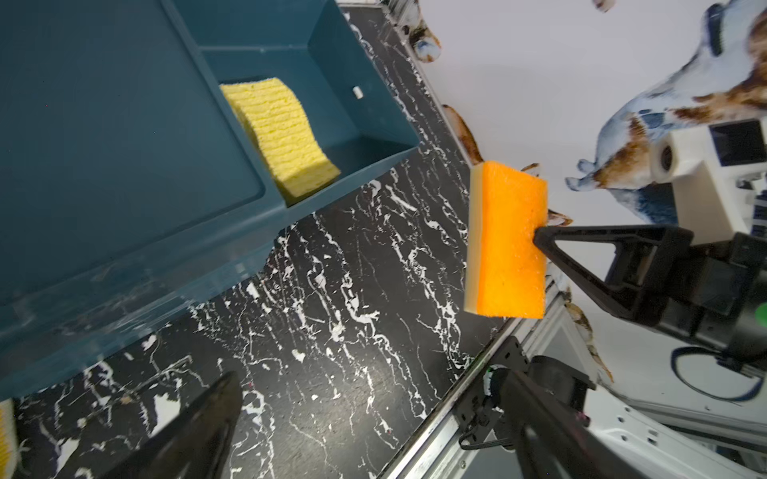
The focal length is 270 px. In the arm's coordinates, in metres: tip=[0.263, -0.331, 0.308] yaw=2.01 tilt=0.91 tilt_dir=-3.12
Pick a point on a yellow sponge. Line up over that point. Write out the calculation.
Yellow sponge: pixel (265, 103)
Spot straight below the gripper: (269, 348)
Offset right in the picture ≈ -0.049 m
Offset up in the picture ≈ 0.200 m
Picture right, in the arm's axes = (cos(yaw), sin(yaw)) = (cos(2.01), sin(2.01)) = (-0.425, 0.905)
Picture up, in the arm's axes = (-sin(yaw), cos(yaw)) = (-0.905, -0.425)
Move = offset right × picture right + offset up × picture up = -0.049 × (-0.425, 0.905) + 0.200 × (-0.905, -0.425) = (-0.160, -0.129) m
Goal = tip + move = (0.263, -0.331) + (-0.160, -0.129) = (0.103, -0.460) m
Length of the move = √((-0.160)² + (-0.129)²) = 0.206 m
Lined up before moving (within 0.02 m)? 0.206 ≥ 0.02, so no
